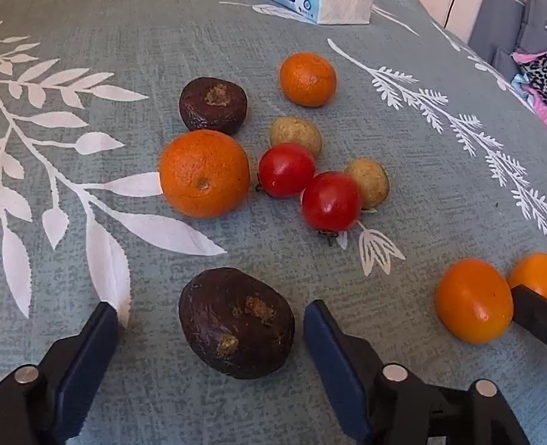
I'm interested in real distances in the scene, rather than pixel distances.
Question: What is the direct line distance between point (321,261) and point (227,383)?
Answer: Approximately 68 millimetres

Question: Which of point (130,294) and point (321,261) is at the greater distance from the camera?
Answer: Point (321,261)

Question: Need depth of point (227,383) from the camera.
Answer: Approximately 111 millimetres

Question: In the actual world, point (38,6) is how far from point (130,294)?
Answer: Approximately 397 millimetres

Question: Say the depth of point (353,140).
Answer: Approximately 210 millimetres

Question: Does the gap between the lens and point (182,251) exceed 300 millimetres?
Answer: No

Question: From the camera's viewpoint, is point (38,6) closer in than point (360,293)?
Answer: No

